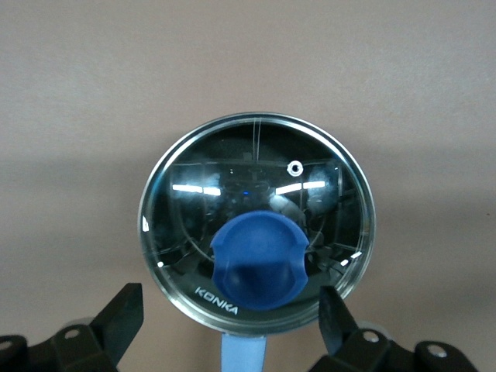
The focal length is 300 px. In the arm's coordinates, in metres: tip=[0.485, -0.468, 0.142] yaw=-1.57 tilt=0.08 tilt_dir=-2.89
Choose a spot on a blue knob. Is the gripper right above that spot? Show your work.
Blue knob: pixel (260, 261)
Where the gripper would land: (232, 293)
Offset right in the picture ≈ 0.017 m
Offset up in the picture ≈ 0.016 m
Picture right, in the arm's axes = (cos(yaw), sin(yaw)) = (cos(-1.57), sin(-1.57)) = (0.001, -1.000)
Picture up, in the arm's axes = (-sin(yaw), cos(yaw)) = (1.000, 0.001)
Move = offset right × picture right + offset up × picture up = 0.017 × (0.001, -1.000) + 0.016 × (1.000, 0.001) = (0.016, -0.017) m
Goal = tip + move = (0.485, -0.468) + (0.016, -0.017) = (0.501, -0.485) m
Length of the move = √(0.016² + (-0.017)²) = 0.023 m
Lined up (within 0.02 m)? 0.023 ≥ 0.02, so no
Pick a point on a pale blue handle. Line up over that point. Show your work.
Pale blue handle: pixel (246, 356)
Where the gripper would land: (232, 293)
Offset right in the picture ≈ 0.007 m
Offset up in the picture ≈ -0.086 m
Picture right, in the arm's axes = (cos(yaw), sin(yaw)) = (cos(-1.57), sin(-1.57)) = (0.001, -1.000)
Picture up, in the arm's axes = (-sin(yaw), cos(yaw)) = (1.000, 0.001)
Move = offset right × picture right + offset up × picture up = 0.007 × (0.001, -1.000) + (-0.086) × (1.000, 0.001) = (-0.086, -0.007) m
Goal = tip + move = (0.485, -0.468) + (-0.086, -0.007) = (0.399, -0.475) m
Length of the move = √((-0.086)² + (-0.007)²) = 0.086 m
Lined up before the move (within 0.02 m)? 0.086 ≥ 0.02, so no
